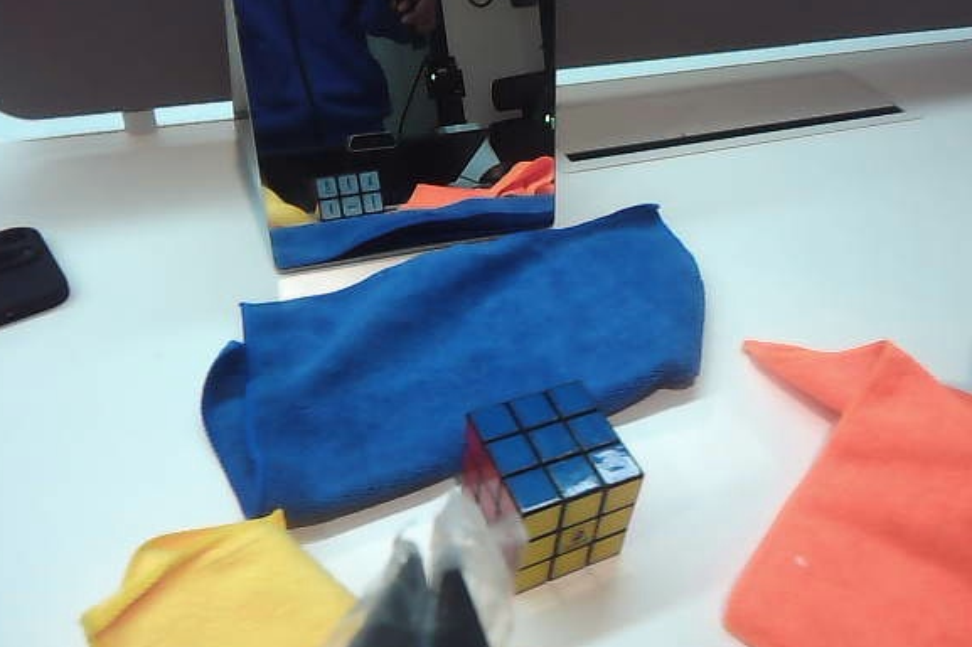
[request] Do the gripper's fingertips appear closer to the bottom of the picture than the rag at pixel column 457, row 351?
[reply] yes
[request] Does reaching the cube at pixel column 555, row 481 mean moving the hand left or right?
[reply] right
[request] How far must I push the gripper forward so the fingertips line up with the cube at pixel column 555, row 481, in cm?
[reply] 16.6
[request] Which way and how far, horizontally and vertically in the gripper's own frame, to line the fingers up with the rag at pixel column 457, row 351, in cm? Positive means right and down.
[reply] [-2.0, 16.4]
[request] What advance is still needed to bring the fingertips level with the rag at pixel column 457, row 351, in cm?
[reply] 29.5
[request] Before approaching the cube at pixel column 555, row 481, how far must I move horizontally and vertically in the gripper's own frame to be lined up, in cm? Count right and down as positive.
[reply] [2.9, 13.9]
